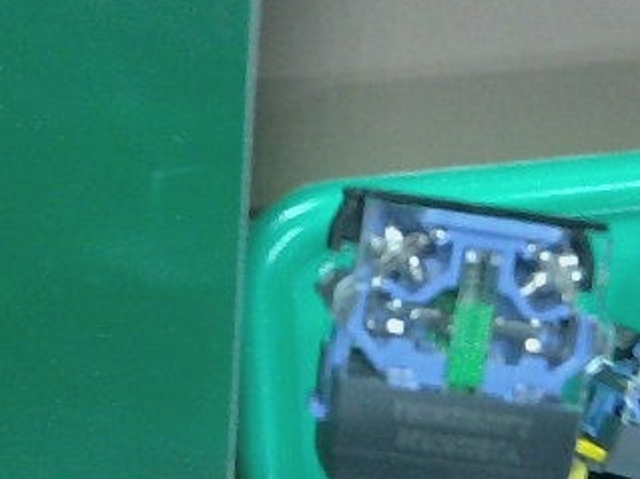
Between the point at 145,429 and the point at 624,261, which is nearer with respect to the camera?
the point at 145,429

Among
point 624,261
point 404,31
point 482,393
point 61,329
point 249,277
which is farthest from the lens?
point 624,261

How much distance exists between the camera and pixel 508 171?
242mm

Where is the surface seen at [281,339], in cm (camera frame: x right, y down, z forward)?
(-1.0, 2.7, 24.7)

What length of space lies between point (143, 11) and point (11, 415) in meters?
0.084

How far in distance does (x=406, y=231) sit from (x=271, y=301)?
108mm

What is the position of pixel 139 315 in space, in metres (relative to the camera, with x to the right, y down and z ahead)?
(-0.036, 0.015, 0.186)

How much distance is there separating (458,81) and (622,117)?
5.2 cm

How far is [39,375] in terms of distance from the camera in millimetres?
185

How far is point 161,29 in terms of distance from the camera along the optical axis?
17.5cm

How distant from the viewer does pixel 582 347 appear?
0.425 feet

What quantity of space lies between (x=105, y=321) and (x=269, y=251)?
0.182 feet

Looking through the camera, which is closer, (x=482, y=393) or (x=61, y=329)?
(x=482, y=393)

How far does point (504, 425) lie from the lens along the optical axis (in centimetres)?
12.9

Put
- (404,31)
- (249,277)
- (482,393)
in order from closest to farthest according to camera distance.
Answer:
(482,393) < (249,277) < (404,31)

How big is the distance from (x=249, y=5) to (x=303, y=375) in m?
0.121

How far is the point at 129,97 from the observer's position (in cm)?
17.7

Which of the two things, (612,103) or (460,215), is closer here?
(460,215)

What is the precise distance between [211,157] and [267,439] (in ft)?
0.308

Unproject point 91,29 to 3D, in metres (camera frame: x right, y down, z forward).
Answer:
(-0.042, -0.039, 0.173)

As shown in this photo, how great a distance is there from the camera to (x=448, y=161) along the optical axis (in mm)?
264

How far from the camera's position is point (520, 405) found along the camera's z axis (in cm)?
12.9

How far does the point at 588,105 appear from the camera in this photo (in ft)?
0.884
